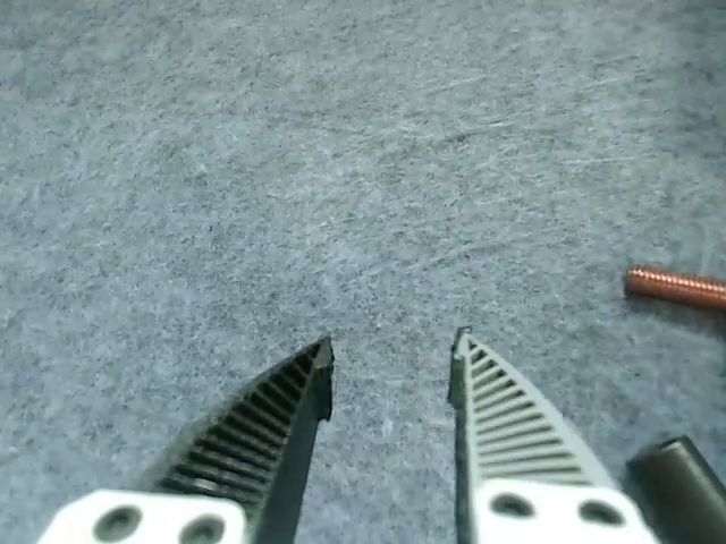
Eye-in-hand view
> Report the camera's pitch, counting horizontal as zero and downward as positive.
approx. 63 deg
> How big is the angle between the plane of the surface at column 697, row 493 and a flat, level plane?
approx. 9 deg
